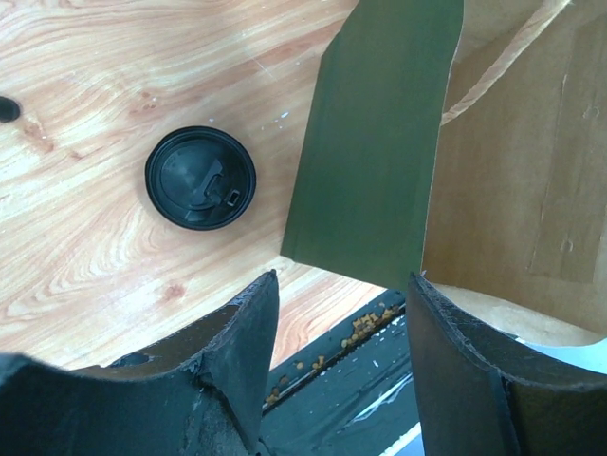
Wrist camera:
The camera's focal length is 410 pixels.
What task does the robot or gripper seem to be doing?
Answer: Possibly handling a cardboard box or picking up a lid, but it's unclear.
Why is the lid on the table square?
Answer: The lid on the table is actually round, not square.
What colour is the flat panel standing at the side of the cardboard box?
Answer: The panel is dark green.
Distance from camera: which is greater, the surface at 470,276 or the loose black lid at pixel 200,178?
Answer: The loose black lid at pixel 200,178
